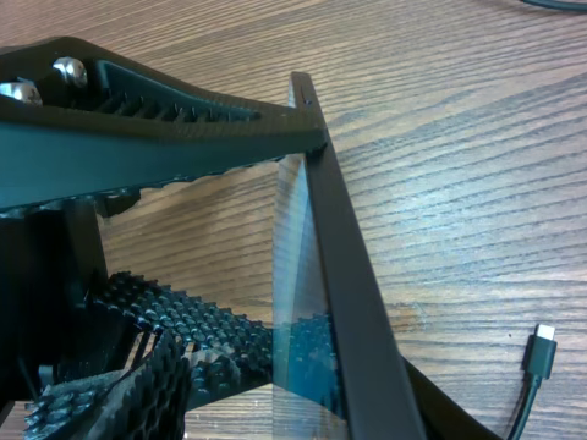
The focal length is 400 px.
<question>Find the distance between the spot at pixel x=563, y=340 and the spot at pixel x=236, y=418. Measure in centimetres. Answer in JSON.</question>
<answer>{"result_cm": 19.6}</answer>
<question>Find the distance between the spot at pixel x=398, y=155 and the spot at pixel x=504, y=116. Measure in centimetres. Answer in JSON.</question>
<answer>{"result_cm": 6.8}</answer>
<question>Find the distance between the spot at pixel x=517, y=212 and the spot at pixel x=186, y=399. Measure in centimetres. Answer in JSON.</question>
<answer>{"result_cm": 21.7}</answer>
